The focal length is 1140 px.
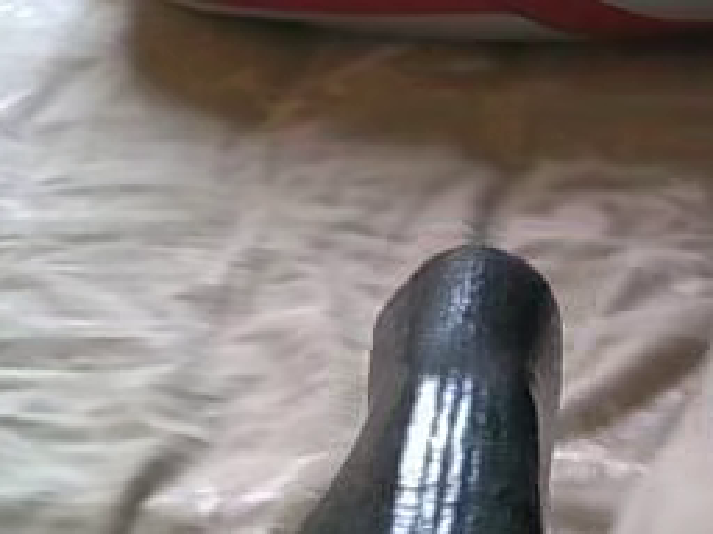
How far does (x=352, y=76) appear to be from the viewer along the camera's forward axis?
2.483ft

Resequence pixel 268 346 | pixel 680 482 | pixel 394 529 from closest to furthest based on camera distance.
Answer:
pixel 394 529
pixel 680 482
pixel 268 346

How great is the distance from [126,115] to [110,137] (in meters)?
0.026

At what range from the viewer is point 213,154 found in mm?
699

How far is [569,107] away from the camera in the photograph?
69.8cm

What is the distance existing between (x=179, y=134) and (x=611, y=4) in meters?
0.282

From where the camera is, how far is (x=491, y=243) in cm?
60.3

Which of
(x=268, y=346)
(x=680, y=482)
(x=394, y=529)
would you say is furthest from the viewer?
(x=268, y=346)

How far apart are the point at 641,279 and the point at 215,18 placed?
0.411m

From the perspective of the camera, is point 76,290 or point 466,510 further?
point 76,290

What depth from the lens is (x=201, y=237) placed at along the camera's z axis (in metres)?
0.633

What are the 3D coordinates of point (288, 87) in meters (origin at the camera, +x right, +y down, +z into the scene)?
(-0.043, -0.118, 0.754)

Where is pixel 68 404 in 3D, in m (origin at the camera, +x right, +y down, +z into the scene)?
(-0.128, 0.063, 0.536)

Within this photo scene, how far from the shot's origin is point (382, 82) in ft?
2.445

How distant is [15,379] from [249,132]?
230 mm

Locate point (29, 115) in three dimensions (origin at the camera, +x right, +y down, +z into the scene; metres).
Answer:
(-0.204, -0.096, 0.755)

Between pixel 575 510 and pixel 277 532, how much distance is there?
120 mm

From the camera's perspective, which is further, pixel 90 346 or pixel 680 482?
pixel 90 346

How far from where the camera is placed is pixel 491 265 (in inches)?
3.69

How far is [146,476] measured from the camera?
49.3 centimetres

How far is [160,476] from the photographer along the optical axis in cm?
49.2

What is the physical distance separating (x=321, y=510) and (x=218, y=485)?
42.0 cm
